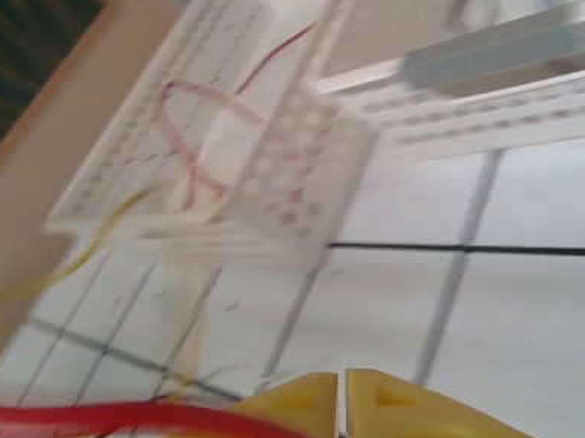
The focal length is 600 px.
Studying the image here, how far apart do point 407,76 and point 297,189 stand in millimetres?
105

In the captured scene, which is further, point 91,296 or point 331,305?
point 91,296

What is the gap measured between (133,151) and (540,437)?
1.376ft

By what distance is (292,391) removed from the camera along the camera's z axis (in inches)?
3.31

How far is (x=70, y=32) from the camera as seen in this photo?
0.75 m

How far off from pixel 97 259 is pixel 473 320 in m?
0.43

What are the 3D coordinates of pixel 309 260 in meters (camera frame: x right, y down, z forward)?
(0.010, 0.024, 0.346)

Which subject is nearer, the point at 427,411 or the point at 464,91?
the point at 427,411

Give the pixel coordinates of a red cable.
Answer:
[30, 419]

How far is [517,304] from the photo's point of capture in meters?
0.25

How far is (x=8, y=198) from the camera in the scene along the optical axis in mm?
705

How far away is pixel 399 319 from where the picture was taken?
290 mm

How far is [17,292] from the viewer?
706 millimetres

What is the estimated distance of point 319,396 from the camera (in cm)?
8.3

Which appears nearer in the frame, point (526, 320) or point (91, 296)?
point (526, 320)

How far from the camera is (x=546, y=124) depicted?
267 millimetres

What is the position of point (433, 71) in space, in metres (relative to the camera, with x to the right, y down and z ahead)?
(0.060, -0.062, 0.246)

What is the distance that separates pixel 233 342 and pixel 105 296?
210 mm
